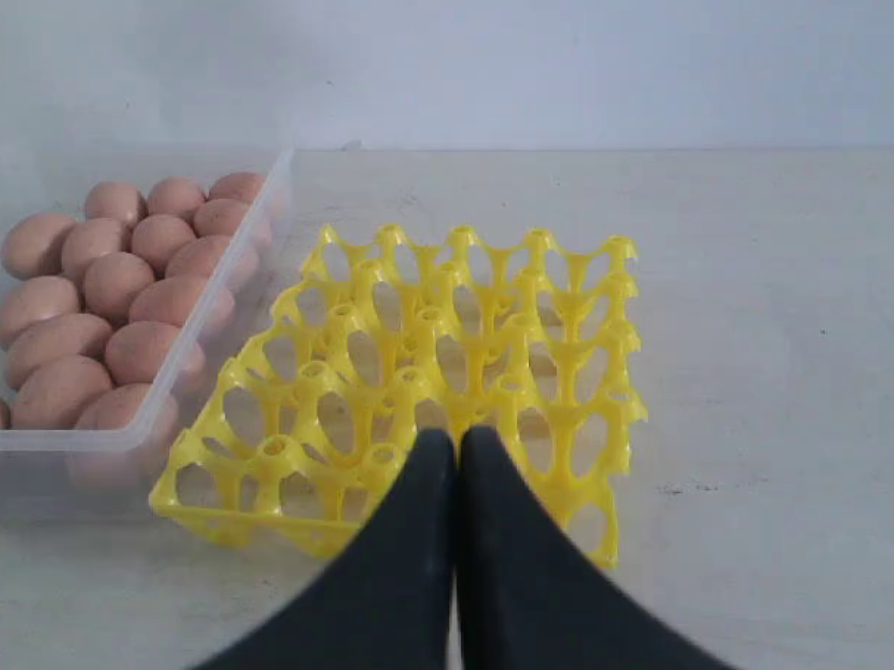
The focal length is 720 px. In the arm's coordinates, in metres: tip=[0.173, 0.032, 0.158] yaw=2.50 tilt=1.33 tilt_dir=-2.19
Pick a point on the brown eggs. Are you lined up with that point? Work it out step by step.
Brown eggs: pixel (120, 284)
Spot straight below the gripper: below the picture
Offset right in the picture ≈ -0.211 m
Offset up in the picture ≈ 0.277 m
Picture right, in the arm's axes = (cos(yaw), sin(yaw)) = (cos(2.50), sin(2.50)) = (-0.801, 0.598)
Picture up, in the arm's axes = (-sin(yaw), cos(yaw)) = (-0.598, -0.801)
Move = offset right · picture right + offset up · picture up = -0.211 · (-0.801, 0.598) + 0.277 · (-0.598, -0.801) = (0.003, -0.348) m
Target = tip + move = (0.173, 0.032) + (0.003, -0.348) = (0.176, -0.316) m
Length of the move = √(0.003² + (-0.348)²) = 0.348 m
Lined up (within 0.02 m)? 0.348 ≥ 0.02, so no
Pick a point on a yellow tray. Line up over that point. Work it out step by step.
Yellow tray: pixel (436, 346)
Spot straight below the gripper: below the picture
Offset right in the picture ≈ -0.028 m
Offset up in the picture ≈ 0.260 m
Picture right, in the arm's axes = (cos(yaw), sin(yaw)) = (cos(2.50), sin(2.50)) = (-0.801, 0.598)
Picture up, in the arm's axes = (-sin(yaw), cos(yaw)) = (-0.598, -0.801)
Move = offset right · picture right + offset up · picture up = -0.028 · (-0.801, 0.598) + 0.260 · (-0.598, -0.801) = (-0.133, -0.225) m
Target = tip + move = (0.173, 0.032) + (-0.133, -0.225) = (0.040, -0.193) m
Length of the move = √((-0.133)² + (-0.225)²) = 0.261 m
Already lined up (within 0.02 m)? 0.261 ≥ 0.02, so no
